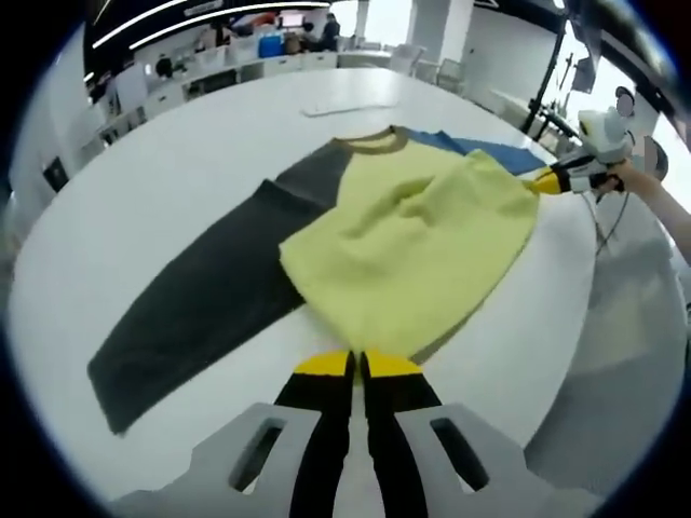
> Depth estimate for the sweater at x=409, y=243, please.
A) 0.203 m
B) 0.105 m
A) 0.203 m
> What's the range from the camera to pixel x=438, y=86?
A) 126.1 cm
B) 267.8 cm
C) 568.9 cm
B) 267.8 cm
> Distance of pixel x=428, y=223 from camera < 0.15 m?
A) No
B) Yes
A) No
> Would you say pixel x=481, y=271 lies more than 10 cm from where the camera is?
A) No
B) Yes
B) Yes
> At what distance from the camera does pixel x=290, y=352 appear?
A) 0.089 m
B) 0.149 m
B) 0.149 m
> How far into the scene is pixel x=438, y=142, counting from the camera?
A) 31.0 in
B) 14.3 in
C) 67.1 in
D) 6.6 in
B) 14.3 in
